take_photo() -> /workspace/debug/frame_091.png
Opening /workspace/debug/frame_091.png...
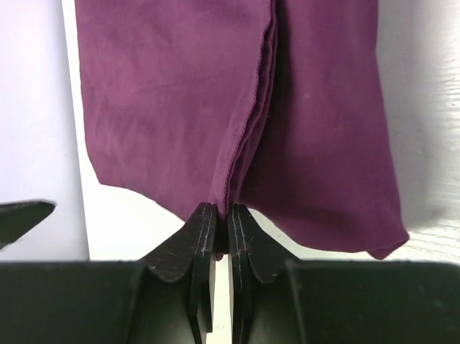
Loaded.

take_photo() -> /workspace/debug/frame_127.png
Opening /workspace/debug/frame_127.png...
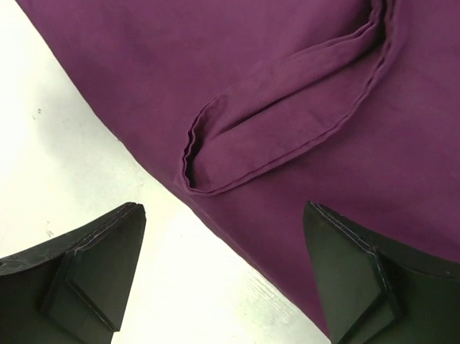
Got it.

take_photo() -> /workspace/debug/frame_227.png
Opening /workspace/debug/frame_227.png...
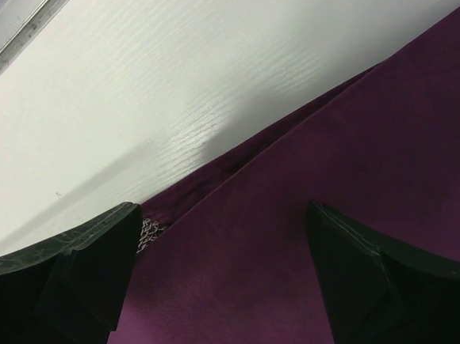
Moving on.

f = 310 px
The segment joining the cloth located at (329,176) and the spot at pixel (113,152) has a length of 134 mm.
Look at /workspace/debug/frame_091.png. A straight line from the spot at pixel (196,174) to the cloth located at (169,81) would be 91 mm long.
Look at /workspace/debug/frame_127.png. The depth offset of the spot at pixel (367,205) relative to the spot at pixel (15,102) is -165 mm.
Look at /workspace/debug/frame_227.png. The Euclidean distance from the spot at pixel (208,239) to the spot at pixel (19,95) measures 171 mm.
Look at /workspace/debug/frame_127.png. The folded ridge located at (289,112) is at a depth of 186 mm.
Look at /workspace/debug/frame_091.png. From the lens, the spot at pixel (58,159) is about 763 mm away.
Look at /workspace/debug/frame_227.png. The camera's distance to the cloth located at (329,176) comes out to 144 mm.
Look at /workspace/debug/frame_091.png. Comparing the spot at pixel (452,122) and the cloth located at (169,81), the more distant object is the cloth located at (169,81).
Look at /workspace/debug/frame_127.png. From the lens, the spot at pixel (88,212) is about 311 mm away.
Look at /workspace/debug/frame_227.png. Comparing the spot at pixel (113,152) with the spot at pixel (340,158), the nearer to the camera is the spot at pixel (340,158).
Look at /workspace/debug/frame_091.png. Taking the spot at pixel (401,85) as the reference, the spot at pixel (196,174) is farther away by 40 mm.
